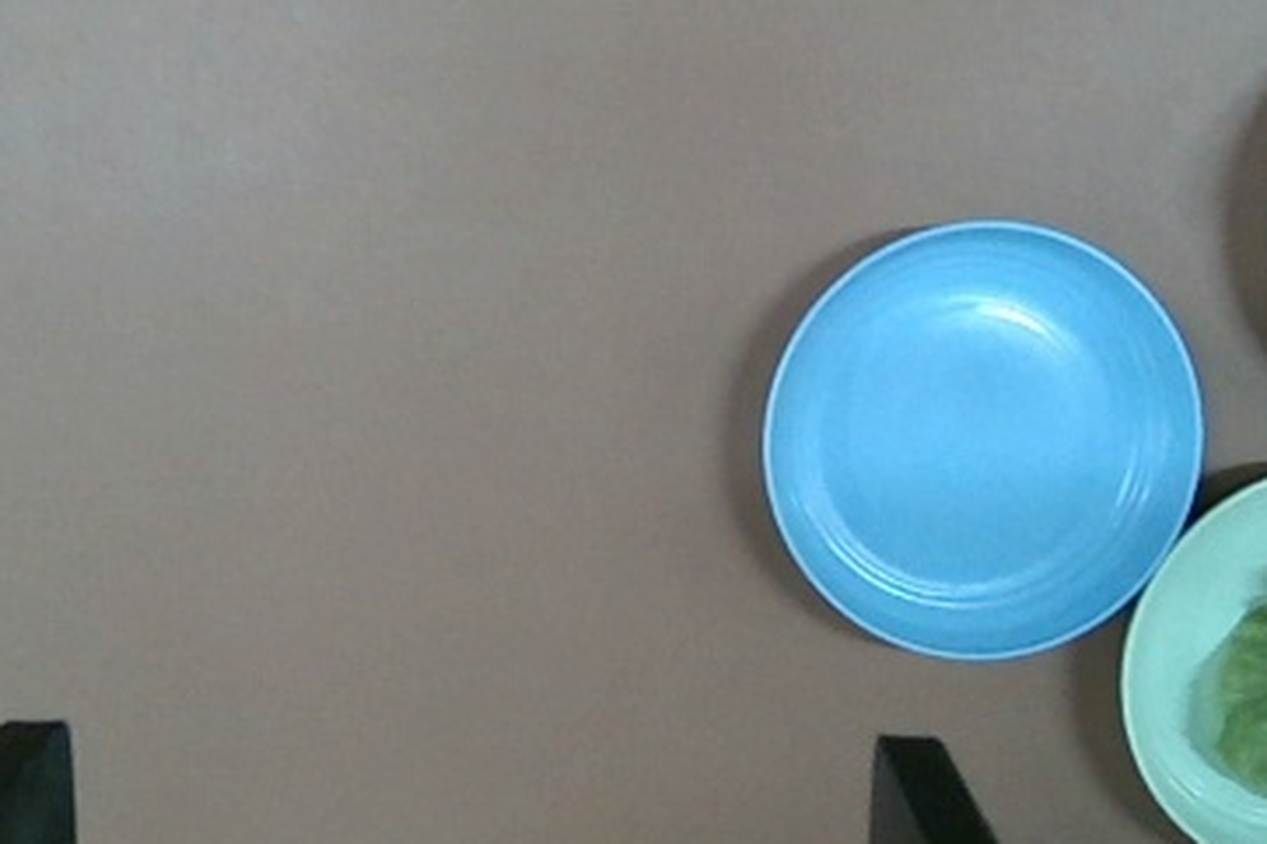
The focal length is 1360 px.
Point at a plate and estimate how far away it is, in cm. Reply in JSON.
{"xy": [981, 446], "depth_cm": 61.9}
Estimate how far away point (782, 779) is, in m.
0.635
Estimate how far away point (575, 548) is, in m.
0.627
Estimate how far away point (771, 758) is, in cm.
63.5
